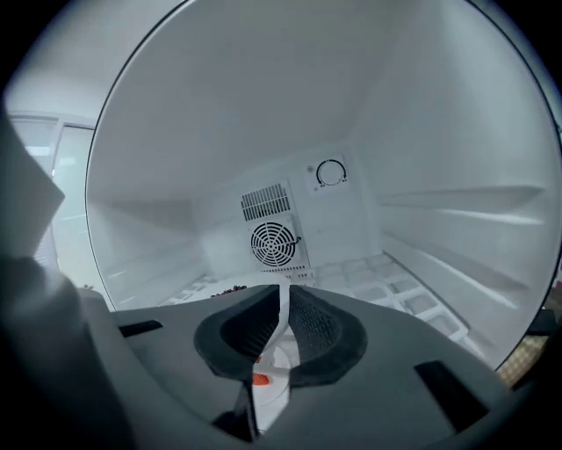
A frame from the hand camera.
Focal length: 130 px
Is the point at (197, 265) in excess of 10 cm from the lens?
Yes
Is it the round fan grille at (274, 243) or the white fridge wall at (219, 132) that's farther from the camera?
round fan grille
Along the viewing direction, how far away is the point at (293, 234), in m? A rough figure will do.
0.21
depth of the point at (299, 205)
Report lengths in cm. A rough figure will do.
21
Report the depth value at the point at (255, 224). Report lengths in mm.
235
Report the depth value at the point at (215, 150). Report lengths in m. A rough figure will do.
0.13
